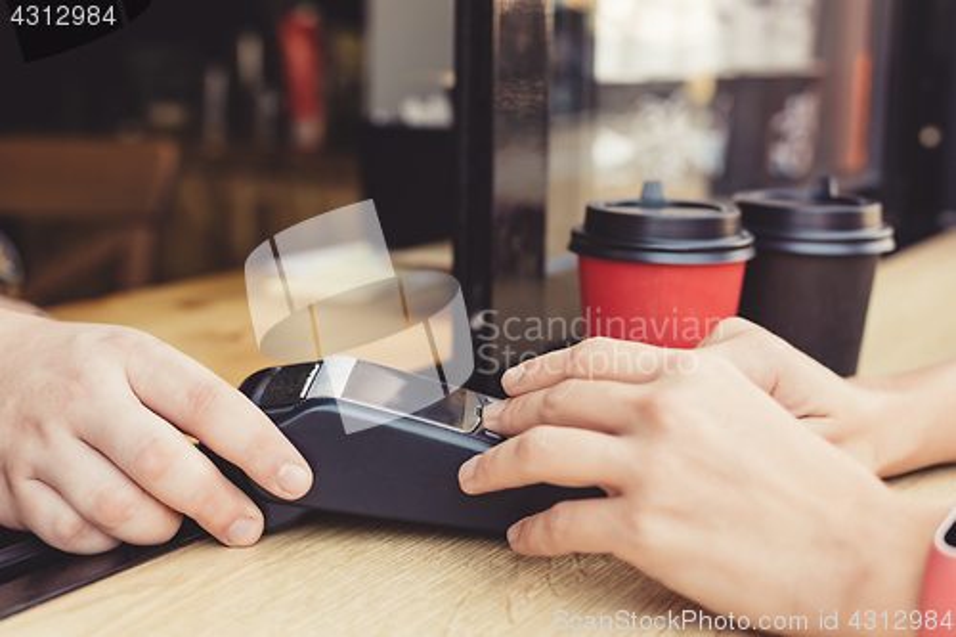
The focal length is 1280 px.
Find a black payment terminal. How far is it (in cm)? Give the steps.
Location: (383, 448)
Opposite edges: (241, 387), (601, 494)
Apparent span = √((601 - 241)² + (494 - 387)²) = 376 px
Actual span ≈ 15.0 cm
Depth = focal length × actual span / apparent span = 1280 × 15.0 / 376 = 51.1 cm
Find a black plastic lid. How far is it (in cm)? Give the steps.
Location: (662, 232)
Opposite edges: (574, 228), (752, 238)
Apparent span = √((752 - 574)² + (238 - 228)²) = 178 px
Actual span ≈ 8.4 cm
Depth = focal length × actual span / apparent span = 1280 × 8.4 / 178 = 60.4 cm
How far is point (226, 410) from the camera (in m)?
0.495
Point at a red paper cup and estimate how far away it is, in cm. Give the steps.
Location: (660, 268)
Opposite edges: (580, 276), (752, 257)
Apparent span = √((752 - 580)² + (276 - 257)²) = 173 px
Actual span ≈ 8.2 cm
Depth = focal length × actual span / apparent span = 1280 × 8.2 / 173 = 60.7 cm
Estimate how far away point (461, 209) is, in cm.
68.3
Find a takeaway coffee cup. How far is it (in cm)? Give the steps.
Location: (813, 268)
Opposite edges: (805, 192), (830, 368)
Apparent span = √((830 - 805)² + (368 - 192)²) = 178 px
Actual span ≈ 9.0 cm
Depth = focal length × actual span / apparent span = 1280 × 9.0 / 178 = 64.7 cm
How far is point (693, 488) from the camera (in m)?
0.465
